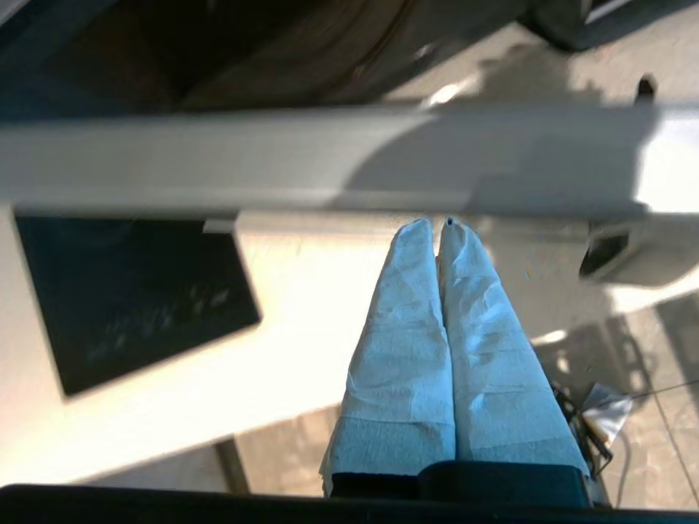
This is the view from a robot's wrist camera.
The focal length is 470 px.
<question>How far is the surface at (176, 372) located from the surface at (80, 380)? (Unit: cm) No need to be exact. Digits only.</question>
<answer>15</answer>
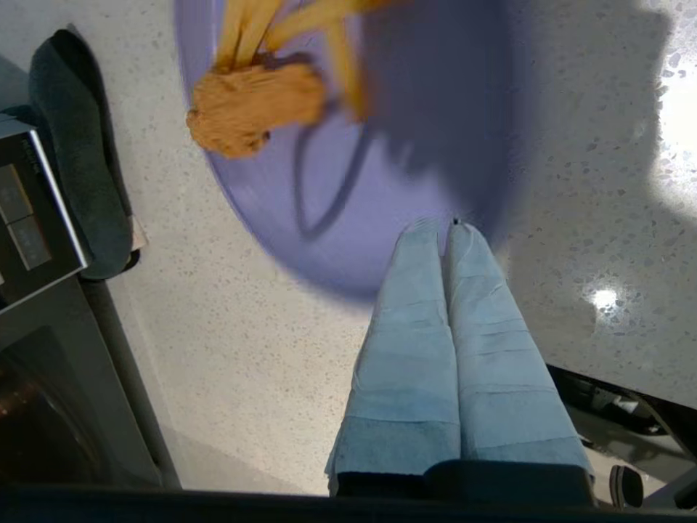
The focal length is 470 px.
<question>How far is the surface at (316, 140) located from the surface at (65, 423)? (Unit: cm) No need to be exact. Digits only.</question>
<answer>37</answer>
